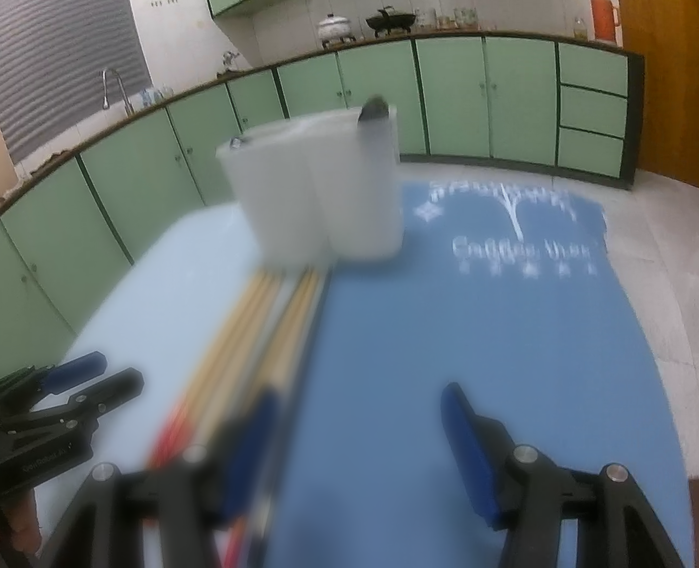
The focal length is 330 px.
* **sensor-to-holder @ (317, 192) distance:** 266 millimeters
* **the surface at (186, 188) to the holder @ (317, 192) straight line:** 1484 millimeters
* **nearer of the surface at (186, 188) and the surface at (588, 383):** the surface at (588, 383)
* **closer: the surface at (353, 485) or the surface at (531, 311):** the surface at (353, 485)
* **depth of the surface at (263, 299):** 280 millimeters
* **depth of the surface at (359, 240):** 283 millimeters
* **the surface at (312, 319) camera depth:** 247 millimeters
